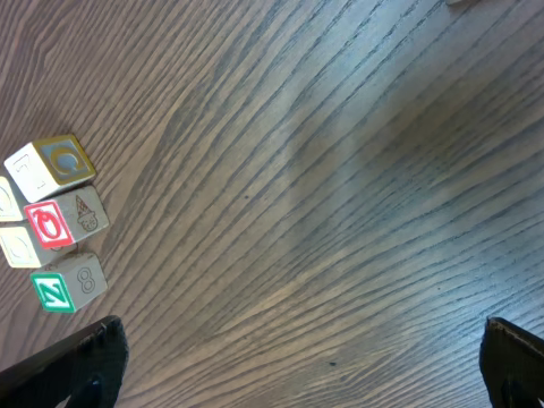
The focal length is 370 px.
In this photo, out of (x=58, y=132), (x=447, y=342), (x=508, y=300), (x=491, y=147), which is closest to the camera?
(x=491, y=147)

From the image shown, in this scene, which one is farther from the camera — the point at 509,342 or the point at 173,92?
the point at 173,92

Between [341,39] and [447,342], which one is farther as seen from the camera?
[447,342]

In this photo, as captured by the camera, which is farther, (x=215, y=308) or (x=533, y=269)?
(x=215, y=308)

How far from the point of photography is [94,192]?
10.01 inches

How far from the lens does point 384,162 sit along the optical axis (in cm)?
17.9

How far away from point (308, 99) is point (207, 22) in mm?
65

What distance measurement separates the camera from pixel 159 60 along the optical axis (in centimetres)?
20.5

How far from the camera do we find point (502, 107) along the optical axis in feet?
0.50

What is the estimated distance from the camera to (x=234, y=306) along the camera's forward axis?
0.25 m

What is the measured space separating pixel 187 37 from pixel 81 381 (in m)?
0.17

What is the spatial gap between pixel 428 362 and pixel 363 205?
10.4 centimetres

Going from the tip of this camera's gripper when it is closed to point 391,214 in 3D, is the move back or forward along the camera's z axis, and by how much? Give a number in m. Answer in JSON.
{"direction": "forward", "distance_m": 0.093}

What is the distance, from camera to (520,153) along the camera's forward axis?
15.6cm

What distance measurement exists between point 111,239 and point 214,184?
0.10 metres

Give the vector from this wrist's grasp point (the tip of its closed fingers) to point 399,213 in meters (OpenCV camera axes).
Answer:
(0.059, -0.029, 0.091)

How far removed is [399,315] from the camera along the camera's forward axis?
0.675 feet

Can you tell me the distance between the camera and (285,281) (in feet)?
0.74

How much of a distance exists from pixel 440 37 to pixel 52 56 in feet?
0.72

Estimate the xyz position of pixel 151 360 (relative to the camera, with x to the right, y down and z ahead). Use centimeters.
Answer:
(-9.5, 12.4, 29.8)

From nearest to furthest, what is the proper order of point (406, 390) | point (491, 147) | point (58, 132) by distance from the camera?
point (491, 147) → point (406, 390) → point (58, 132)

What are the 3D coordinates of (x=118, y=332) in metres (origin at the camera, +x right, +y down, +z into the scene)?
(-0.038, 0.032, 0.095)

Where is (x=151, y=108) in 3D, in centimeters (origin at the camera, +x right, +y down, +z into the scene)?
(-6.9, -5.5, 21.8)

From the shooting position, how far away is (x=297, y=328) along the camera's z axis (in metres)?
0.23

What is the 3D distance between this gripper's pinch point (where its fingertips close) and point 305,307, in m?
0.14

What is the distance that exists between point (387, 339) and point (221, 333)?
4.49 inches

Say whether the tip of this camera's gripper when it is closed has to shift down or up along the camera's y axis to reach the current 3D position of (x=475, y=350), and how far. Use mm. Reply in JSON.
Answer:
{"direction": "down", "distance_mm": 48}
